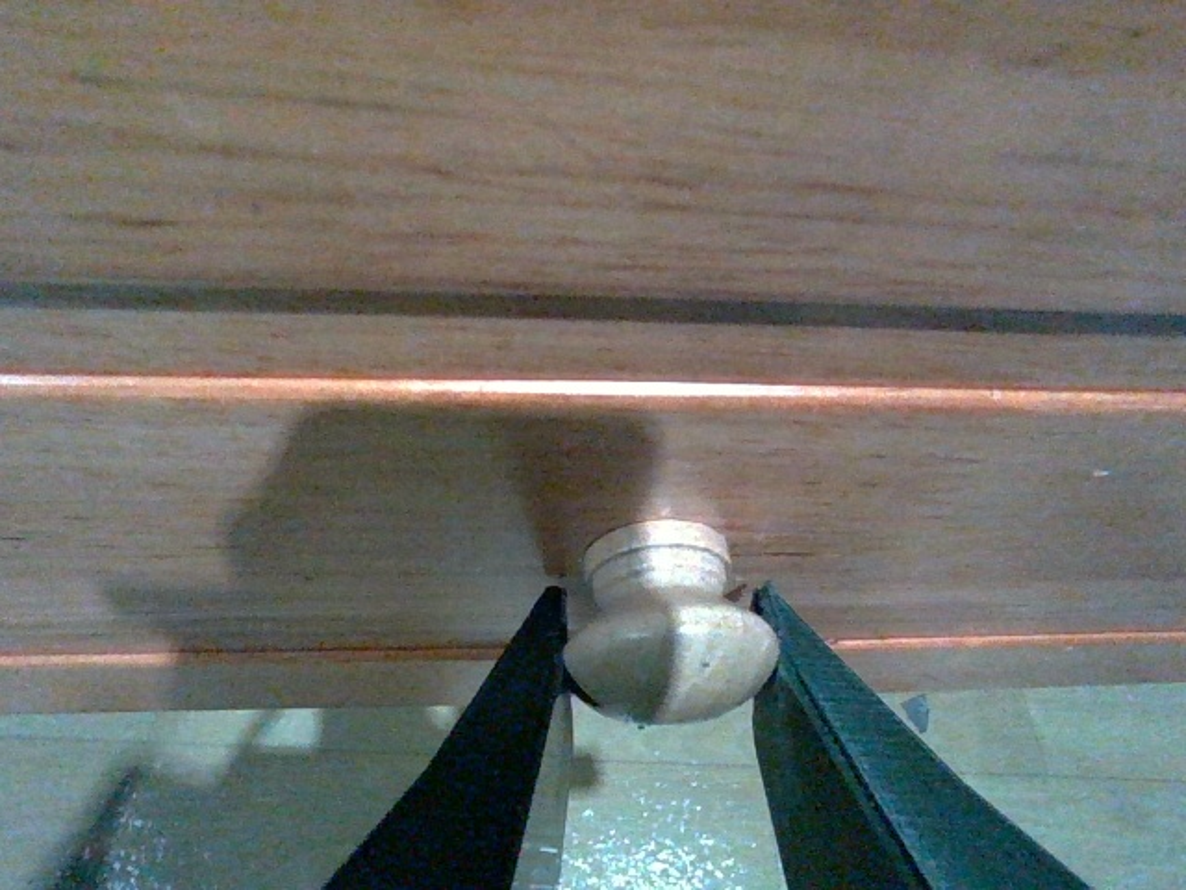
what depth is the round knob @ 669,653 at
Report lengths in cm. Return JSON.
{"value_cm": 7.5}
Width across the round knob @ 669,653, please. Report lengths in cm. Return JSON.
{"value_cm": 1.8}
